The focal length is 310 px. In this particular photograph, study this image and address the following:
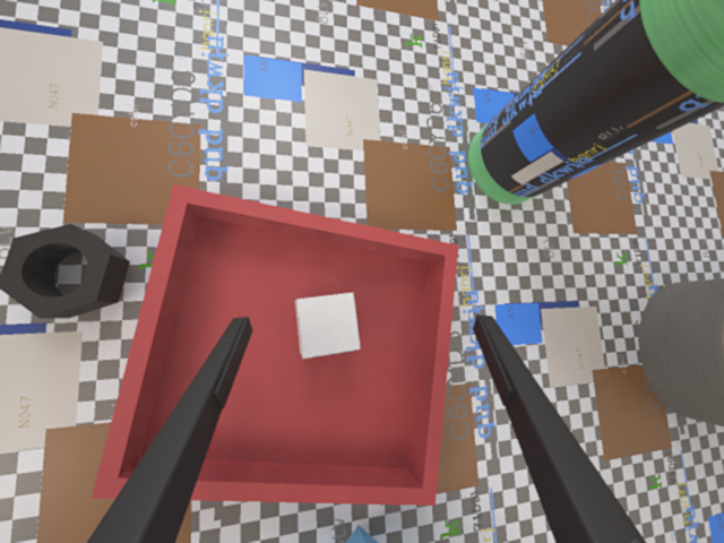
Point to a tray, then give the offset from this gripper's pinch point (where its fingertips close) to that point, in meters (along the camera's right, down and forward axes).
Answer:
(277, 395), offset (-0.047, 0.046, 0.034)

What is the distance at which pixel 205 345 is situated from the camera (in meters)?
0.17

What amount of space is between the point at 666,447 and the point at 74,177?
0.43m

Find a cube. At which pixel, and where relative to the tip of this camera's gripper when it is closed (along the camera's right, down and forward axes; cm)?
(327, 325), offset (-1.8, 0.4, 1.7)

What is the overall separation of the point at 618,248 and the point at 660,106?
156 mm

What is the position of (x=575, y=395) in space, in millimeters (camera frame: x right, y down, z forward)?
(150, 87, 222)

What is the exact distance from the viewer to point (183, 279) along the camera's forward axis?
0.560 ft

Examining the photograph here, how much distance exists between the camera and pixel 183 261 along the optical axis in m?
0.17

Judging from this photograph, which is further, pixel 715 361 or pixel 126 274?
pixel 715 361

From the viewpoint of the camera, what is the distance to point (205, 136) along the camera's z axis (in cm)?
18.7

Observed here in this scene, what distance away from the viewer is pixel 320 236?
0.602 ft

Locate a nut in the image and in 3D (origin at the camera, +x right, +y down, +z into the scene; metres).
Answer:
(42,264), at (-0.153, -0.004, 0.151)

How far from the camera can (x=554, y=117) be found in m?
0.16

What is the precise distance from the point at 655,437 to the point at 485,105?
10.93 inches

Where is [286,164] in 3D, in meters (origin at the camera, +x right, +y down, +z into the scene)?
(-0.047, -0.067, 0.196)

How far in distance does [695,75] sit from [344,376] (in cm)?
19.8

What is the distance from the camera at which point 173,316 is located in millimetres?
166

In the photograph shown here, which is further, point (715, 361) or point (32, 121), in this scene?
point (715, 361)

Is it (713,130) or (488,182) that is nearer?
(488,182)

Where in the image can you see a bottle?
(604, 96)

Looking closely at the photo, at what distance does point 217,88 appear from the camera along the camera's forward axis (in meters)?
0.19
